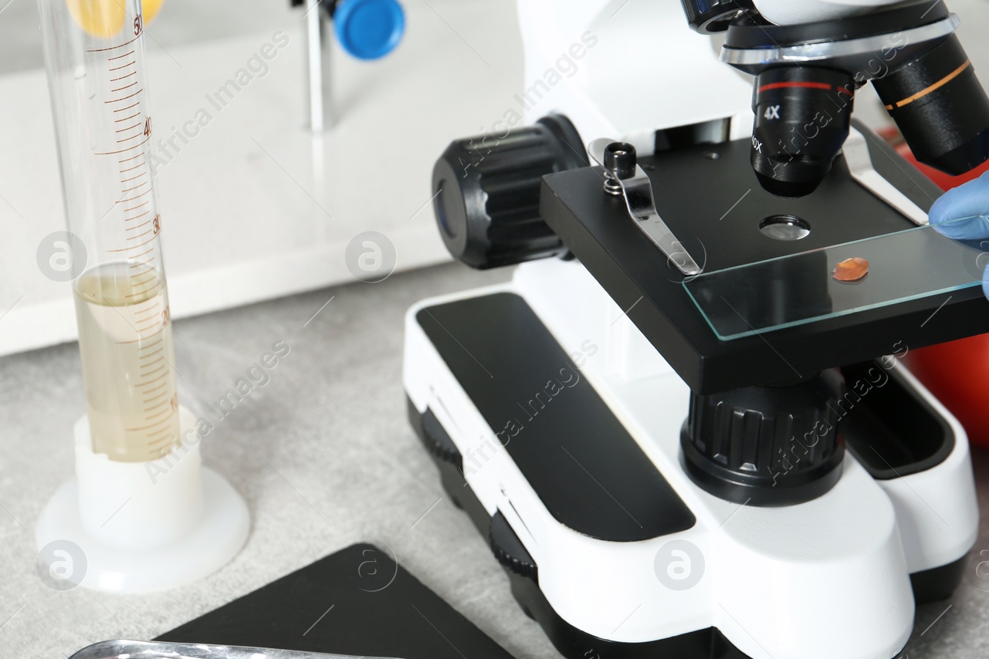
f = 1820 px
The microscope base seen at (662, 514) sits 44.4 cm from the camera.
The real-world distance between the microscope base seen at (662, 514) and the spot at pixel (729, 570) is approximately 2.2 cm.
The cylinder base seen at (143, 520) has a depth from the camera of 47.5 cm.
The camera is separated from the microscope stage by 43.1 cm.
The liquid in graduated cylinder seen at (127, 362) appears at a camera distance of 45.3 cm.
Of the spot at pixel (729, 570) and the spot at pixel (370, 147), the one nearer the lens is the spot at pixel (729, 570).
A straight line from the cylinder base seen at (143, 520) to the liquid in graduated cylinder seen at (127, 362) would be 4.6 cm long.
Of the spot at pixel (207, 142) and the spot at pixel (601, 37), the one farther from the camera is the spot at pixel (207, 142).
